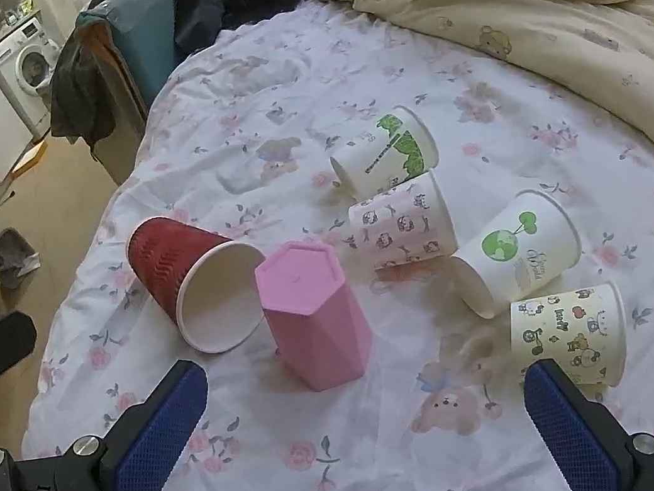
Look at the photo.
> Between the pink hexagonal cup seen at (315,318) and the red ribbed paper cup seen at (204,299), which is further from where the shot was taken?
The red ribbed paper cup
